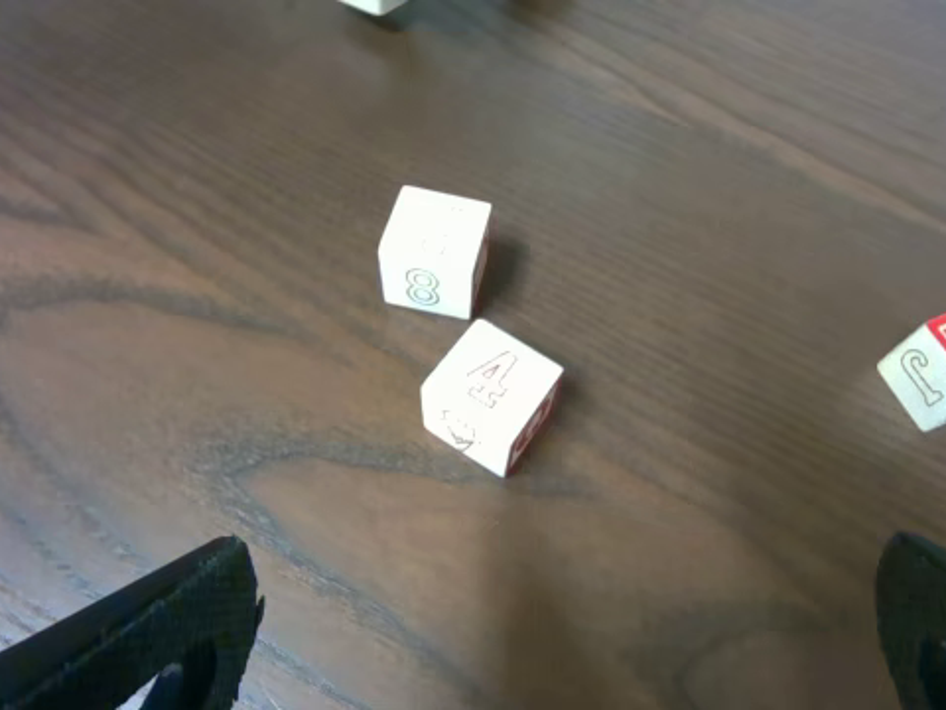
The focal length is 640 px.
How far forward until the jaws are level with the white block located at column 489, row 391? 0.083 m
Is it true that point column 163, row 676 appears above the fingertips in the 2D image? no
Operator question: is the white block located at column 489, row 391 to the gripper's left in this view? yes
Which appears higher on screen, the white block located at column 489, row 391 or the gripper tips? the white block located at column 489, row 391
